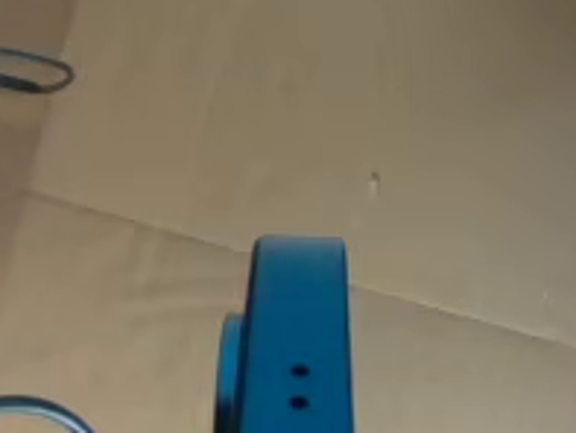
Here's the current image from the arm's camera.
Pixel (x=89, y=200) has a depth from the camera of 41.2 inches.
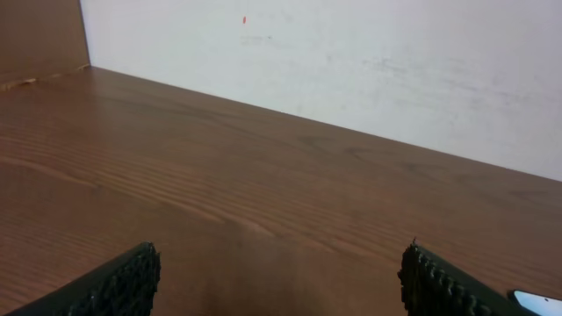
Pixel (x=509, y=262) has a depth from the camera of 14.0 inches.
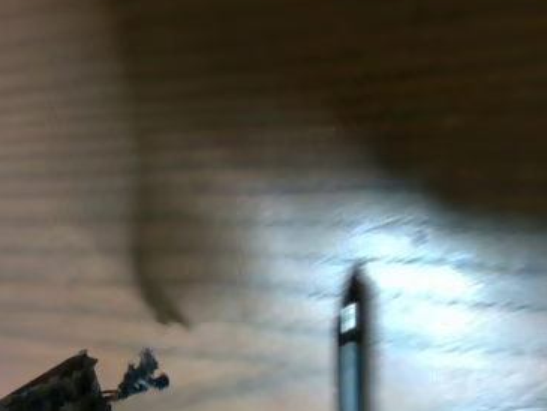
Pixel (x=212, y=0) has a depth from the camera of 3.1 inches.
